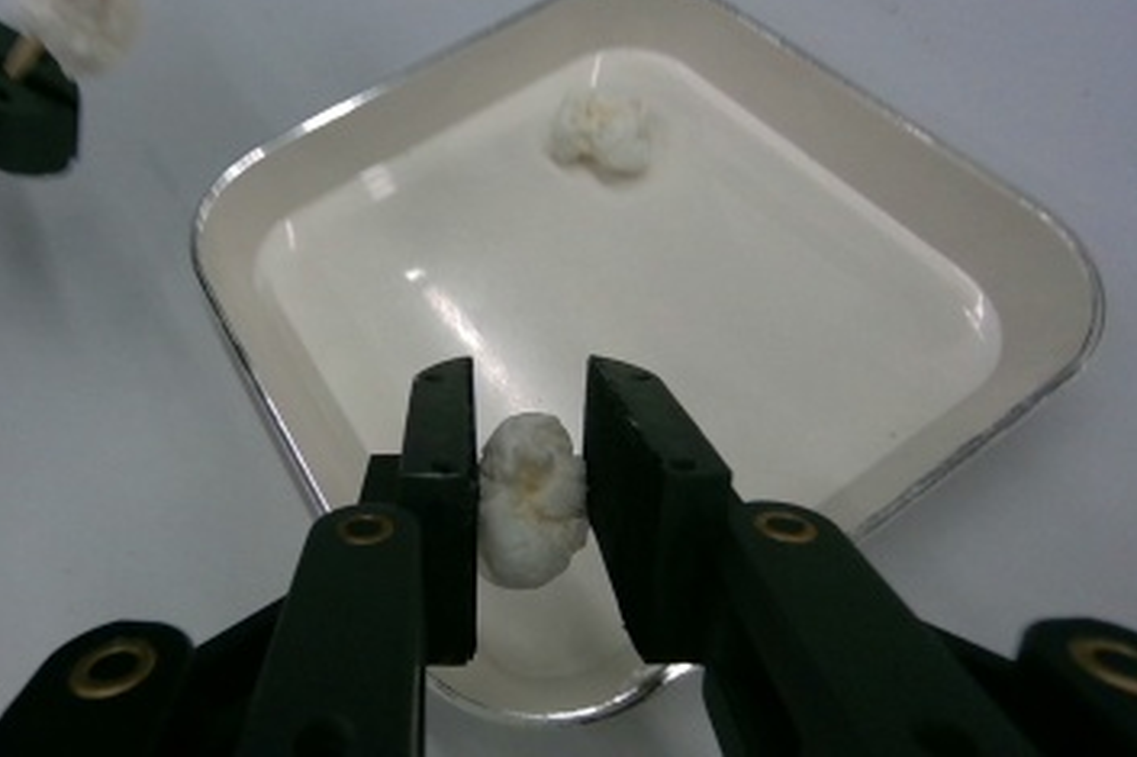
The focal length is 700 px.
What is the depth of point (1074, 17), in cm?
18.8
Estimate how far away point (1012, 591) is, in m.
0.122
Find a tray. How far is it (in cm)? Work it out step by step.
Position in the image: (851, 297)
Edge pixels: (194, 237), (1095, 275)
Size in pixels = √((1095 - 194)² + (275 - 237)²) = 902 px
True size ≈ 18.5 cm
Depth = focal length · true size / size in pixels = 700 · 18.5 / 902 = 14.4 cm
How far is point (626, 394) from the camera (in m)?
0.088
